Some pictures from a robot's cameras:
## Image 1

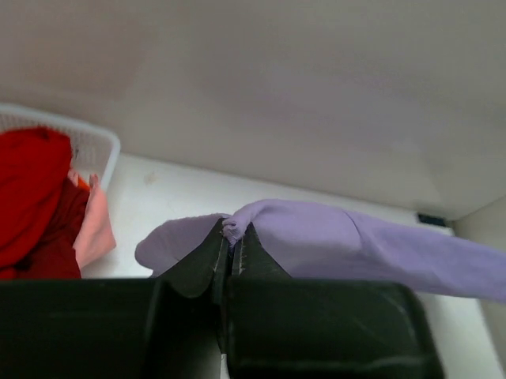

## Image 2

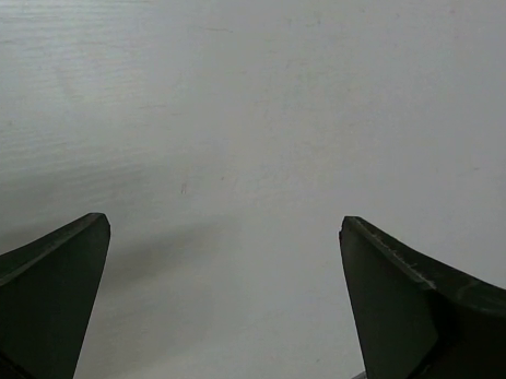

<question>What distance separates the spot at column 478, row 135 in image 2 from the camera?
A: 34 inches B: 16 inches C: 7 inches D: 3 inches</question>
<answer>B</answer>
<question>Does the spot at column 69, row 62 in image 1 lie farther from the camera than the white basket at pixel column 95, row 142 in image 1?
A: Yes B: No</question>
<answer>B</answer>
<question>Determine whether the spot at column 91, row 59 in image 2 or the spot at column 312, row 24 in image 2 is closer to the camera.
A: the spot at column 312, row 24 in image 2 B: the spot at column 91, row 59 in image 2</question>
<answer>B</answer>
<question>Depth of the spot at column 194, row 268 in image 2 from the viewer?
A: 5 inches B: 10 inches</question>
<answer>B</answer>
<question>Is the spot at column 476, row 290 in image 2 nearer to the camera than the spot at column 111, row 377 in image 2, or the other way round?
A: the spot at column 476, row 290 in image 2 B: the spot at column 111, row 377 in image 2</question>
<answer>A</answer>
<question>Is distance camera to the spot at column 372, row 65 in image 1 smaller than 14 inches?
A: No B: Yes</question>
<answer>A</answer>
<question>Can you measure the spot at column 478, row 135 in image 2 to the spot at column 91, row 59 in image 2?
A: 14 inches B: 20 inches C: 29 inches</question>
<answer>A</answer>
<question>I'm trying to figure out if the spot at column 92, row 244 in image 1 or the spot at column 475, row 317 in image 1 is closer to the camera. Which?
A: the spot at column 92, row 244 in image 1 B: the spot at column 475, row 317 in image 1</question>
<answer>A</answer>
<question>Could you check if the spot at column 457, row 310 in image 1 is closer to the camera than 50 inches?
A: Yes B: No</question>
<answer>A</answer>
